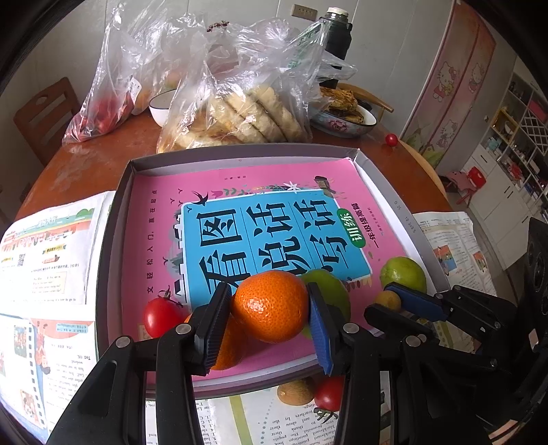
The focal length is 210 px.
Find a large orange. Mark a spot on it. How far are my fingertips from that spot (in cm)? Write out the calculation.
Where the fingertips would meet: pixel (269, 289), depth ≈ 13.1 cm
Large orange: pixel (269, 302), depth ≈ 9.8 cm
Ahead = object depth − fingertip depth = 9.8 − 13.1 = -3.3 cm
Right of the fingertips ≈ 0.0 cm
Down from the fingertips ≈ -0.2 cm
Distance = √(ahead² + right² + down²) = √((-3.3)² + 0.0² + (-0.2)²) = 3.3 cm
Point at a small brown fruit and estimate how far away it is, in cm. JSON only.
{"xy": [297, 393], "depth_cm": 10.7}
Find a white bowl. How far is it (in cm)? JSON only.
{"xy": [157, 110], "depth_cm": 24.3}
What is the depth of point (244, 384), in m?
0.10
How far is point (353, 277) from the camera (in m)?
0.18
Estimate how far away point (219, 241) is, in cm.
18.3
